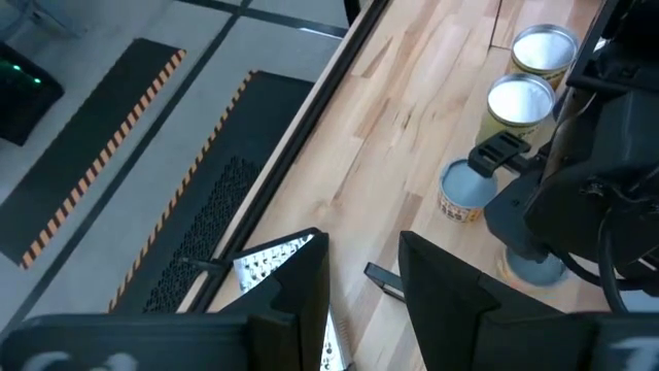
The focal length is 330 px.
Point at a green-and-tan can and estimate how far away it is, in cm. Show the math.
Location: (520, 94)
Opposite edges: (487, 104), (542, 119)
Apparent size = √((542 - 487)² + (119 - 104)²) = 57 px
Physical size ≈ 5.8 cm
Distance from the camera = focal length · physical size / apparent size = 330 · 5.8 / 57 = 33.6 cm
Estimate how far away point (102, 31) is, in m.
2.418
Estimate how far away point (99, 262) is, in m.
1.659
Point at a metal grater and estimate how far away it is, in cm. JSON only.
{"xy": [254, 266], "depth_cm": 44.0}
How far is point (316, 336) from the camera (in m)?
0.077
